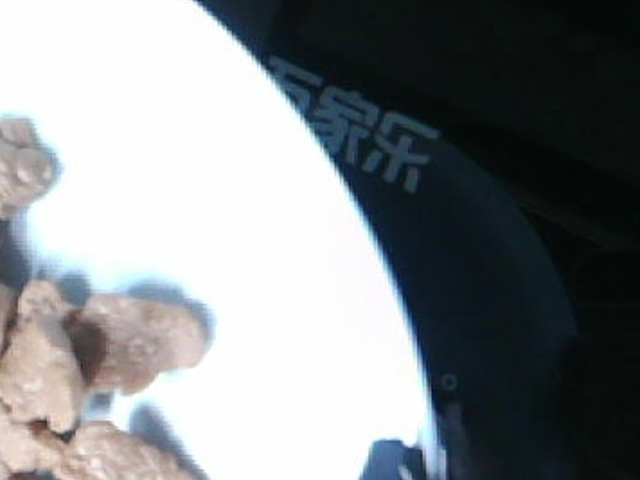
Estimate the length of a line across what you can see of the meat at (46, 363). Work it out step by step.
Actual size ≈ 1.7 cm
Endpoints: (18, 422), (63, 330)
Size in pixels = sqrt((63 - 18)^2 + (422 - 330)^2) = 102 px
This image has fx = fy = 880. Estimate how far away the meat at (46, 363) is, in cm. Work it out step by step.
Distance from the camera = focal length * actual size / size in pixels = 880 * 1.7 / 102 = 14.7 cm
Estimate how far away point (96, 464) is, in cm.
14.4
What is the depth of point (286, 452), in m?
0.135
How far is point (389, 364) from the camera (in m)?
0.118
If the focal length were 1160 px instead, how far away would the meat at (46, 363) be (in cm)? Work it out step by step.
Distance from the camera = focal length * actual size / size in pixels = 1160 * 1.7 / 102 = 19.3 cm
